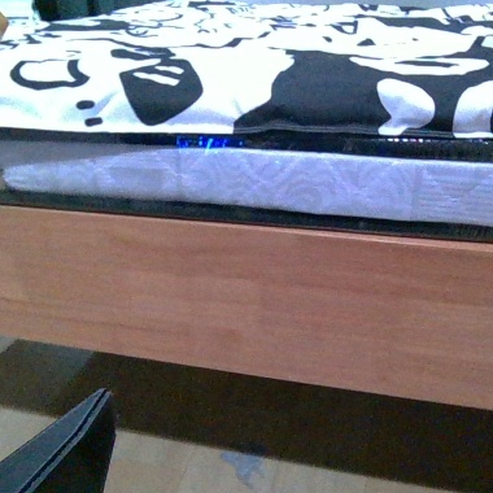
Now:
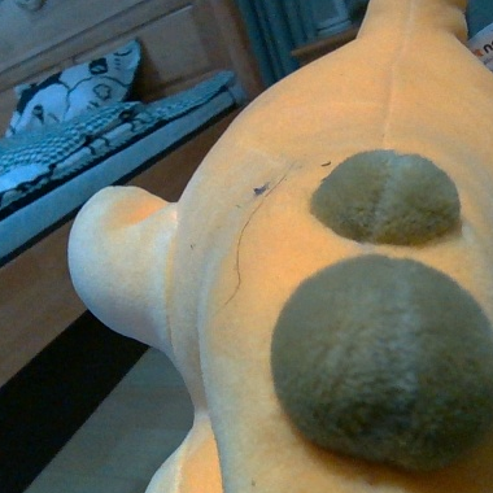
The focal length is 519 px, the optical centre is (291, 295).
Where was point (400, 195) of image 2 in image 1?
out of view
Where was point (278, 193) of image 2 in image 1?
out of view
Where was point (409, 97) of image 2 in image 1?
out of view
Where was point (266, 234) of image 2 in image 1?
out of view
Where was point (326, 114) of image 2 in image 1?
out of view
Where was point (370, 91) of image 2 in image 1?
out of view
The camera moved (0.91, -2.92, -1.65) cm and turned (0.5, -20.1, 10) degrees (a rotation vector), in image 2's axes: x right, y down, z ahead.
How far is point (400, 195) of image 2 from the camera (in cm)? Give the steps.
In image 1: out of view, so can't triangulate
Depth by eye ≈ 6.5 cm
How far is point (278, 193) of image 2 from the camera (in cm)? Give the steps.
In image 1: out of view, so can't triangulate
Depth by eye ≈ 7.8 cm
